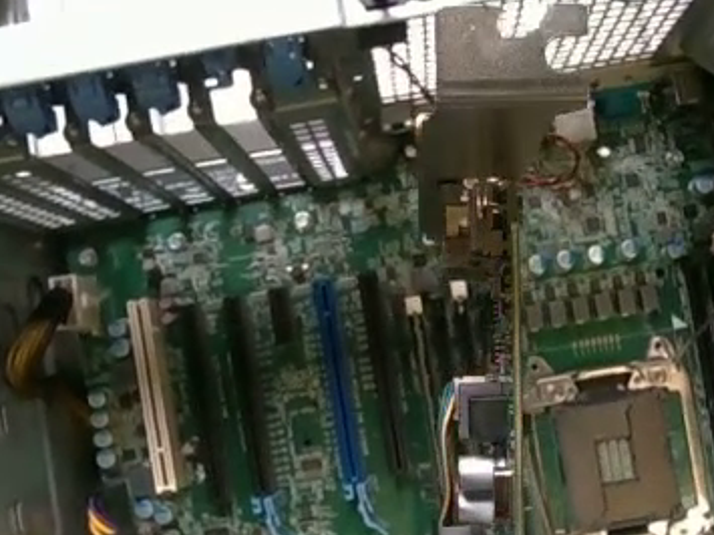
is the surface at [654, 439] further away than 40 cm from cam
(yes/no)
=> no
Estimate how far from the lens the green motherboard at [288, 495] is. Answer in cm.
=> around 35.2 cm
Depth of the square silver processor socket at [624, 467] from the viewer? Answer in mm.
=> around 338 mm
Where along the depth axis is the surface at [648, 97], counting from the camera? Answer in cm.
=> around 35.5 cm
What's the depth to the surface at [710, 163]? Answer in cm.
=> around 35.2 cm
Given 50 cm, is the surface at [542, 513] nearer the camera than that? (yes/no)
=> yes
